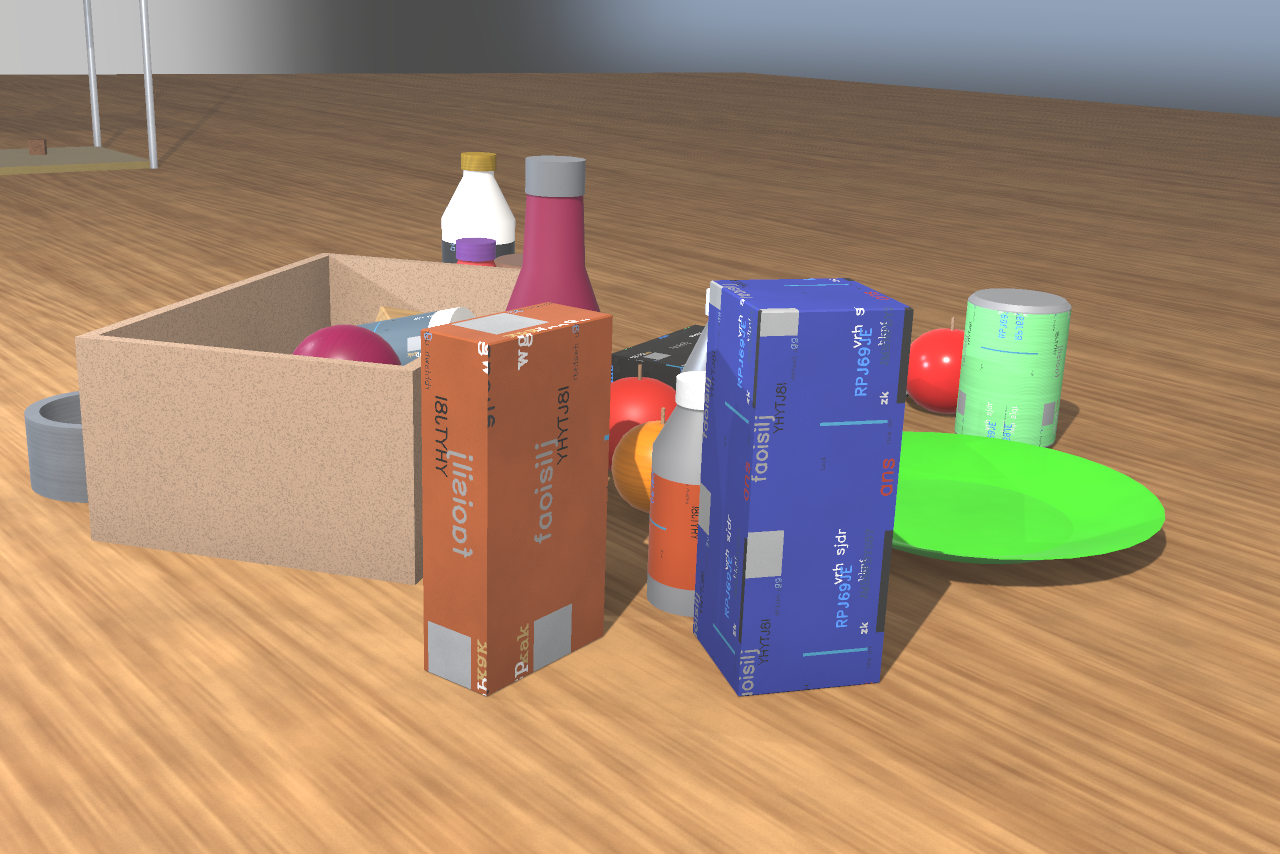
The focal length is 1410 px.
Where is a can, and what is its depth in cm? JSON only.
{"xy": [1013, 365], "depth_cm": 101.4}
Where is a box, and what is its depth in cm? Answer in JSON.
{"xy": [514, 490], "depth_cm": 63.1}
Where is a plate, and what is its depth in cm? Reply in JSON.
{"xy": [1013, 502], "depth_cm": 91.8}
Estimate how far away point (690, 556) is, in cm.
72.9
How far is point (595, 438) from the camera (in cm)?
67.2
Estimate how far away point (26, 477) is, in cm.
91.0
